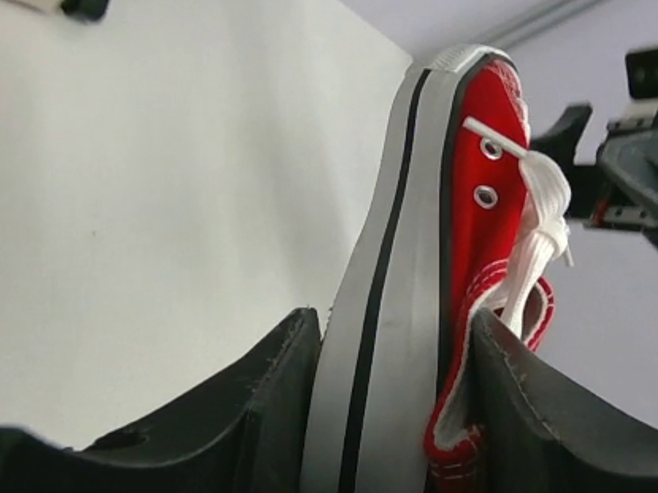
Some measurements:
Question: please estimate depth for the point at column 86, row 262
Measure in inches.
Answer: Somewhere near 16.0 in.

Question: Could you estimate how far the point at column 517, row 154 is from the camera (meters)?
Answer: The point at column 517, row 154 sits about 0.167 m away.

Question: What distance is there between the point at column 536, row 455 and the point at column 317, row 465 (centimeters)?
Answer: Around 6.1 cm.

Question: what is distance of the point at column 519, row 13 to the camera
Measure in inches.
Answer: Close to 36.0 in.

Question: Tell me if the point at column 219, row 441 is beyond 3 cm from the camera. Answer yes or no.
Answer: Yes

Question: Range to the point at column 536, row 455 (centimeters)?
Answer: Its depth is about 6.9 cm.

